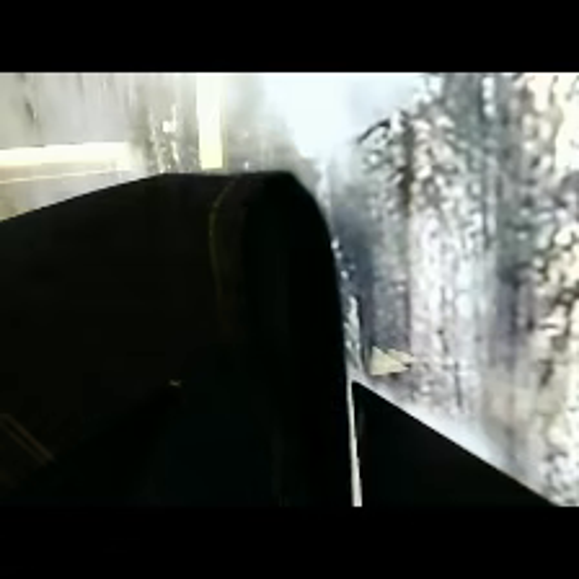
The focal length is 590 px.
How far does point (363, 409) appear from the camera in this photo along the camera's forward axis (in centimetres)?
15.1

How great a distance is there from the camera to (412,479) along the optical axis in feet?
0.391

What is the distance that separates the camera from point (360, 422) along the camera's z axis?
5.95 inches

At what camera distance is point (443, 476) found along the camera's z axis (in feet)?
0.367

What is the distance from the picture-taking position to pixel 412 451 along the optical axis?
124mm

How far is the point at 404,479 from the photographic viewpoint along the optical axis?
123mm

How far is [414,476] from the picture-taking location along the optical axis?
11.8cm

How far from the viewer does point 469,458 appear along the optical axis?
0.119 m
